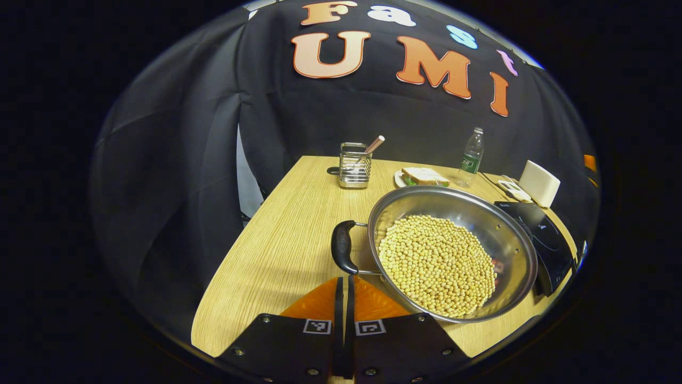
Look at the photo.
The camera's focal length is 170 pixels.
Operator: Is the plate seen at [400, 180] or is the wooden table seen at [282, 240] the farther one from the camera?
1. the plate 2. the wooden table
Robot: 1.
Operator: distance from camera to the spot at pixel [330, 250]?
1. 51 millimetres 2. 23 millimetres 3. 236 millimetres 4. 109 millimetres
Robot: 3.
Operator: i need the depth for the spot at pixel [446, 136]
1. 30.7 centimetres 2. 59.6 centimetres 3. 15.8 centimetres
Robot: 2.
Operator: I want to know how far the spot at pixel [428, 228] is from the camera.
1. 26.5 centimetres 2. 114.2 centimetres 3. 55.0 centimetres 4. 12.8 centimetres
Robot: 1.
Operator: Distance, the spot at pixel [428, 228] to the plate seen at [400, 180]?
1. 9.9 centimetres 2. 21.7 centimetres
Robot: 2.
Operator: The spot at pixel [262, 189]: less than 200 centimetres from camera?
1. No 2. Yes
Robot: 2.
